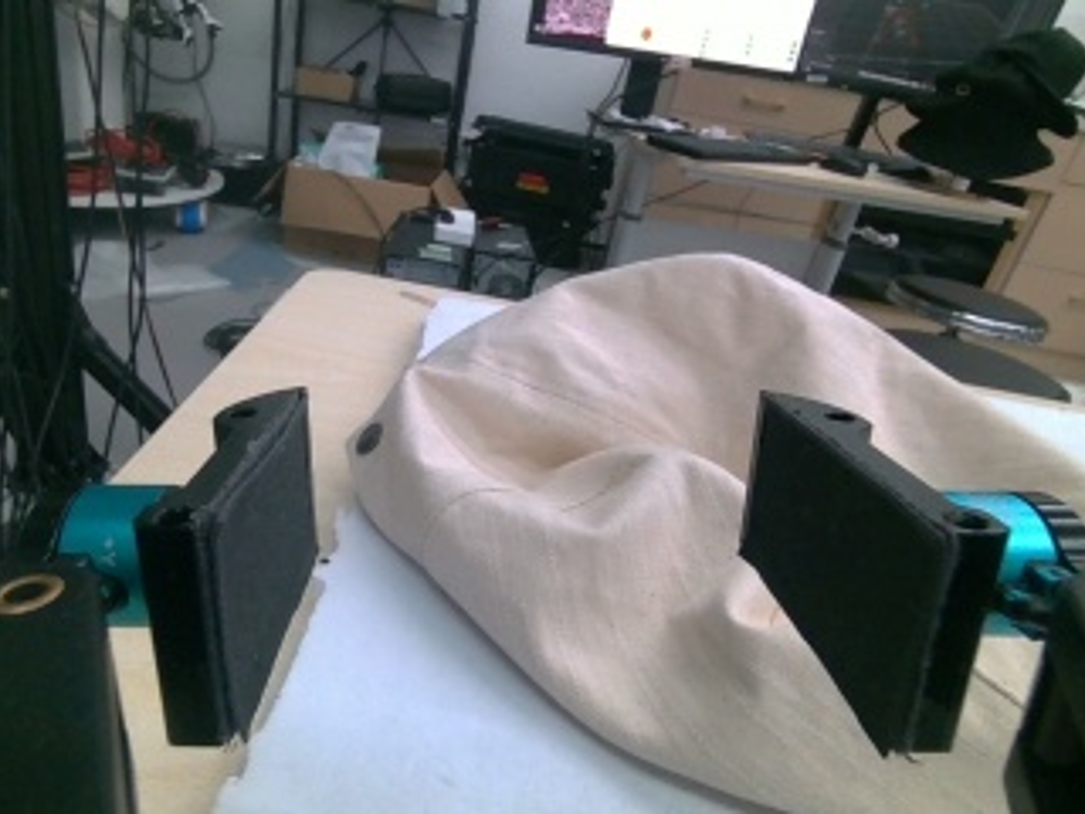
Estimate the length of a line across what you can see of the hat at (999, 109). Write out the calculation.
Actual size ≈ 25.5 cm
Edges: (973, 60), (1032, 171)
Size in the image = √((1032 − 973)² + (171 − 60)²) = 126 px
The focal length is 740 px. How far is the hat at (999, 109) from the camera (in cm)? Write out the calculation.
Depth = focal length × actual size ÷ size in the image = 740 × 25.5 ÷ 126 = 149.8 cm
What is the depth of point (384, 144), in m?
2.837
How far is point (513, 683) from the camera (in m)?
0.196
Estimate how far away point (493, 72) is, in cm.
305.6
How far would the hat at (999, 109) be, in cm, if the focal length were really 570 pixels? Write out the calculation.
Depth = focal length × actual size ÷ size in the image = 570 × 25.5 ÷ 126 = 115.4 cm
